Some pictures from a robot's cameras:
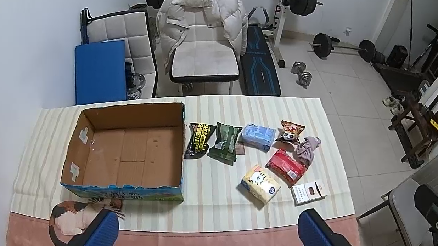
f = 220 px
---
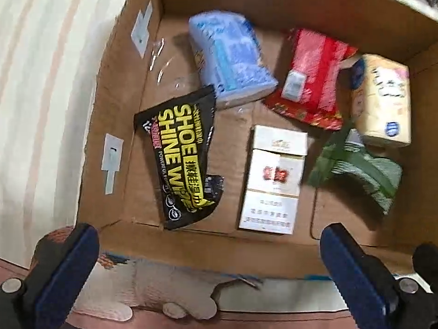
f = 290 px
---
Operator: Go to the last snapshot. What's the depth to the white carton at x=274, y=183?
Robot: The camera is separated from the white carton at x=274, y=183 by 285 mm.
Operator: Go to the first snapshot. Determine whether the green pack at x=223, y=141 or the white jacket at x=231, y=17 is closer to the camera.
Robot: Between the green pack at x=223, y=141 and the white jacket at x=231, y=17, the one closer to the camera is the green pack.
